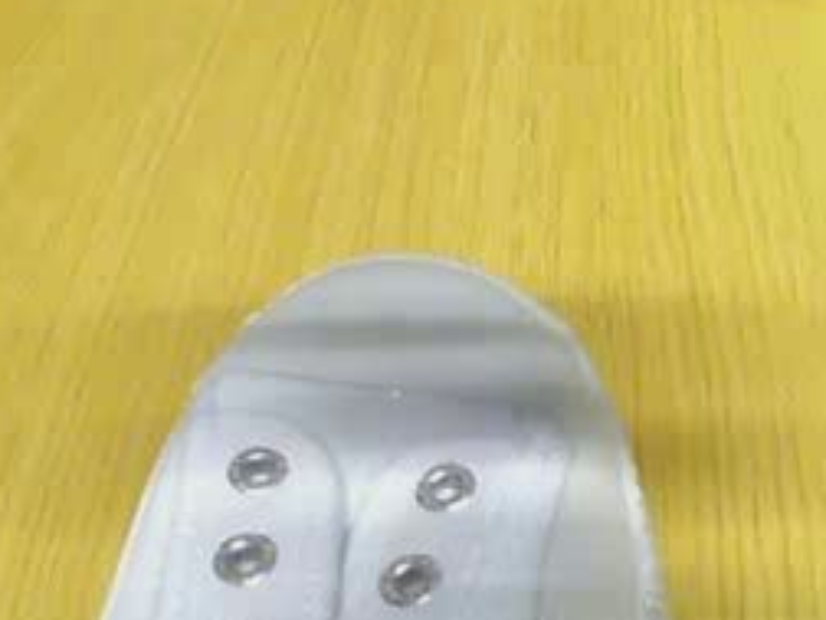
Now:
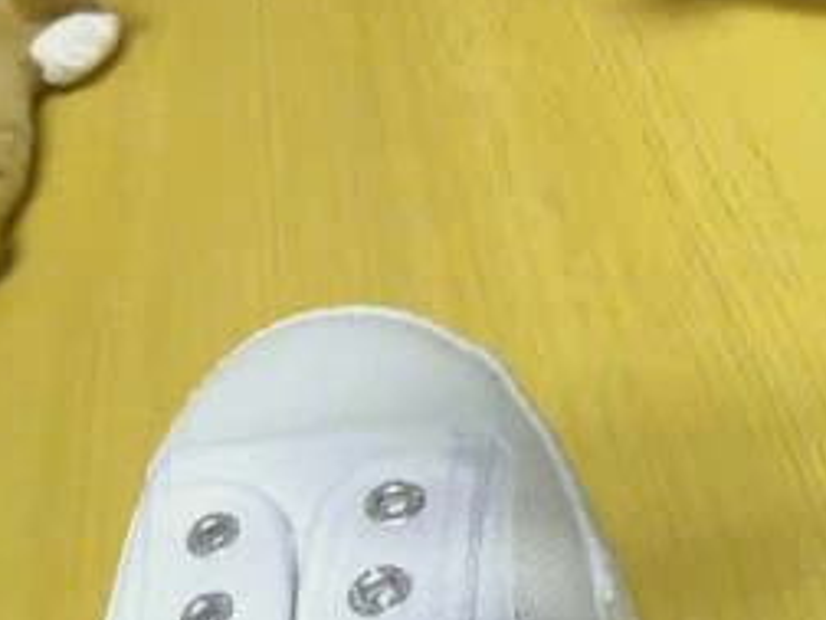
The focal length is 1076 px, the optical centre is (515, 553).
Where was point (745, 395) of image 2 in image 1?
[671, 400]
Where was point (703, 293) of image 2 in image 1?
[663, 267]
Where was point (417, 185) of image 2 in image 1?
[382, 64]
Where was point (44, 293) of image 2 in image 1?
out of view
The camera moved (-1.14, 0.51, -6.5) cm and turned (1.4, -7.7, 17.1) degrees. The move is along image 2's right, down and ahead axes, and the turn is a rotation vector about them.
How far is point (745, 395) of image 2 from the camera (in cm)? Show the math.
In image 1: (671, 400)
Lens distortion: too large to triangulate
Depth ≈ 28.1 cm
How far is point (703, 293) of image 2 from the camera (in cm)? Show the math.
In image 1: (663, 267)
Lens distortion: too large to triangulate
Depth ≈ 30.1 cm
